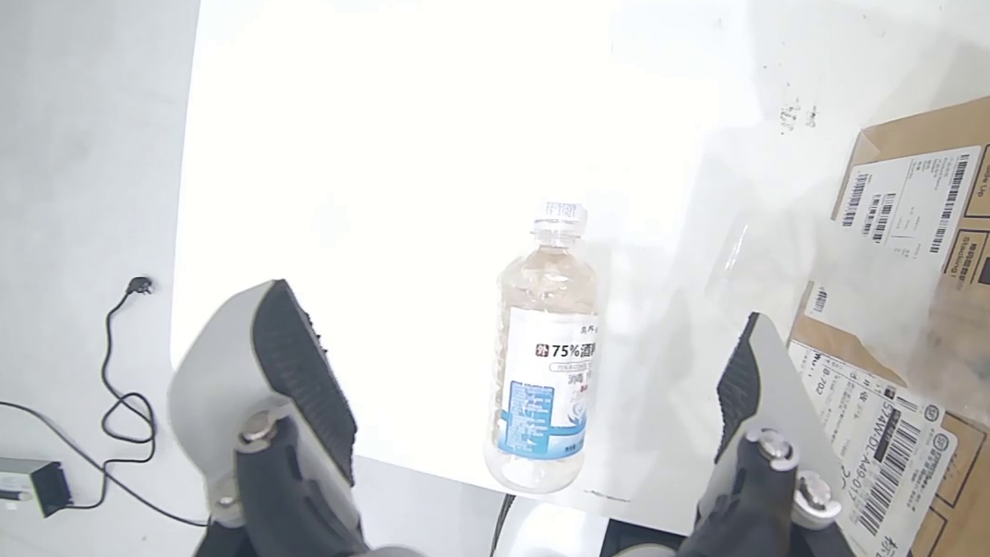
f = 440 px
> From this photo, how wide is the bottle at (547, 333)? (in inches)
The span of the bottle at (547, 333) from edge to edge is 2.3 inches.
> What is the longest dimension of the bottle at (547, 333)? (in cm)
End to end, the bottle at (547, 333) spans about 17.8 centimeters.
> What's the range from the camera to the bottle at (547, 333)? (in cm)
The bottle at (547, 333) is at a depth of 25.4 centimeters.
